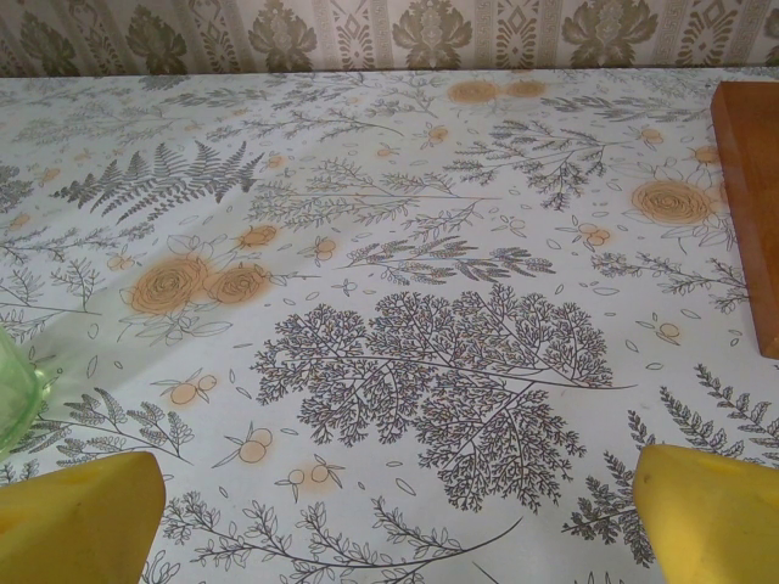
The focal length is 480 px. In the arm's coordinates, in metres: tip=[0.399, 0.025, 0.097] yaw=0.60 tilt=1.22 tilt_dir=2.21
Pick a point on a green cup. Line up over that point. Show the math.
Green cup: pixel (20, 382)
Spot straight below the gripper: (426, 583)
Error right in the picture ≈ -0.172 m
Error up in the picture ≈ 0.079 m
Picture right, in the arm's axes = (cos(yaw), sin(yaw)) = (cos(0.60), sin(0.60)) = (0.825, 0.565)
Picture up, in the arm's axes = (-sin(yaw), cos(yaw)) = (-0.565, 0.825)
Move = error right × picture right + error up × picture up = -0.172 × (0.825, 0.565) + 0.079 × (-0.565, 0.825) = (-0.187, -0.032) m
Target = tip + move = (0.399, 0.025) + (-0.187, -0.032) = (0.212, -0.007) m
Distance to move = √((-0.187)² + (-0.032)²) = 0.190 m
Lined up to begin with (within 0.02 m)? 0.190 ≥ 0.02, so no
